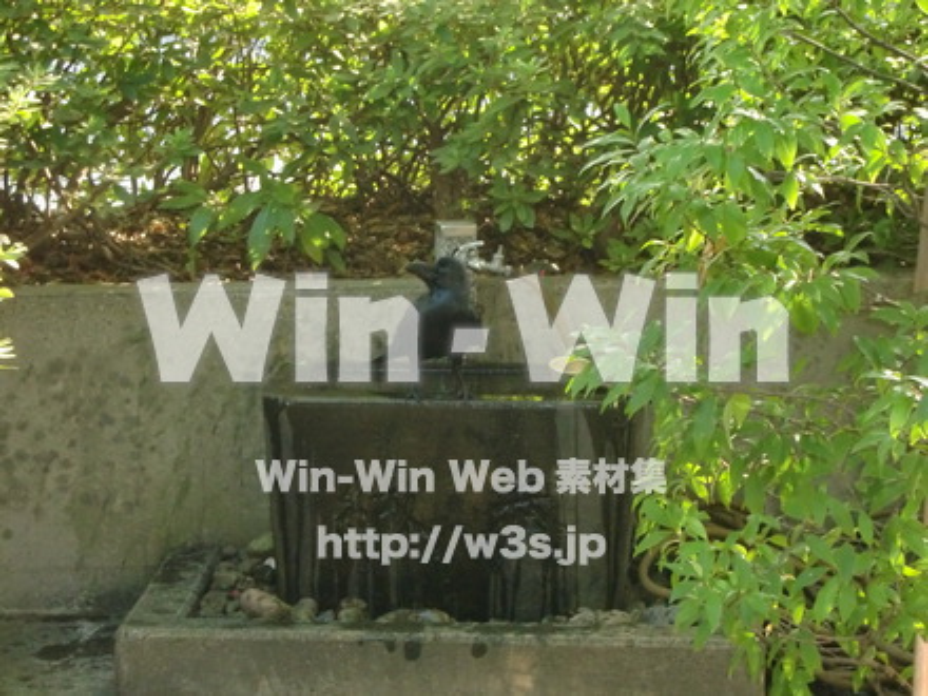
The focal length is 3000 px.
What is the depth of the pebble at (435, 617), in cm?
732.0
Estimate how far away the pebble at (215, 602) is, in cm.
736.0
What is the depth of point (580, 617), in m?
7.297
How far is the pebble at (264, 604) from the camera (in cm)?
734.0
